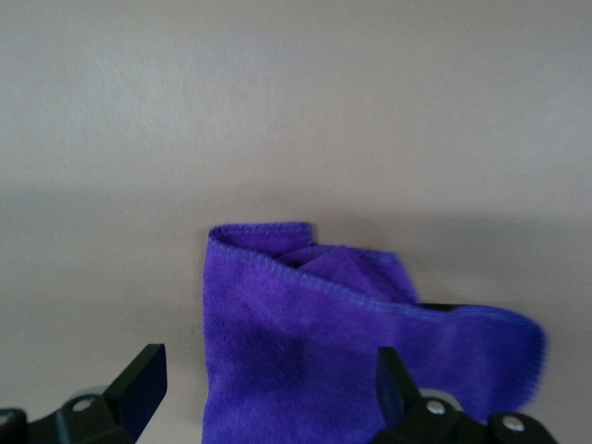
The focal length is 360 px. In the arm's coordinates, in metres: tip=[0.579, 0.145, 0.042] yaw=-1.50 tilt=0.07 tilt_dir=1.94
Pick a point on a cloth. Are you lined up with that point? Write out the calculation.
Cloth: pixel (301, 312)
Spot straight below the gripper: (279, 333)
Error right in the image ≈ 0.012 m
Error up in the image ≈ 0.012 m
Image right, in the arm's axes = (cos(yaw), sin(yaw)) = (cos(-1.50), sin(-1.50)) = (0.071, -0.997)
Image up, in the arm's axes = (-sin(yaw), cos(yaw)) = (0.997, 0.071)
Move = error right × image right + error up × image up = 0.012 × (0.071, -0.997) + 0.012 × (0.997, 0.071) = (0.013, -0.011) m
New position = tip + move = (0.579, 0.145) + (0.013, -0.011) = (0.592, 0.134) m
Length of the move = √(0.013² + (-0.011)²) = 0.017 m
Lined up (within 0.02 m)? 0.017 < 0.02, so yes
